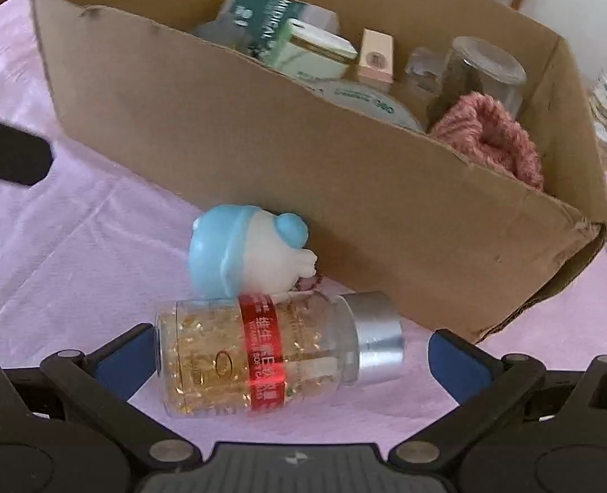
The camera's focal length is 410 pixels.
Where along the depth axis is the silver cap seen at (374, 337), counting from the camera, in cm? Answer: About 15 cm from the camera.
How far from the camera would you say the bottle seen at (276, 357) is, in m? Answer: Depth: 0.14 m.
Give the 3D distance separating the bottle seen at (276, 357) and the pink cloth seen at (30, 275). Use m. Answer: 0.14 m or so.
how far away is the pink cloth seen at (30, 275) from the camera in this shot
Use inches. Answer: 7 in.
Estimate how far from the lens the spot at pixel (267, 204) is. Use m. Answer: Approximately 0.18 m.
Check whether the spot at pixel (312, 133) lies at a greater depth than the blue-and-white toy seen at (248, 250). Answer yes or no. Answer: no
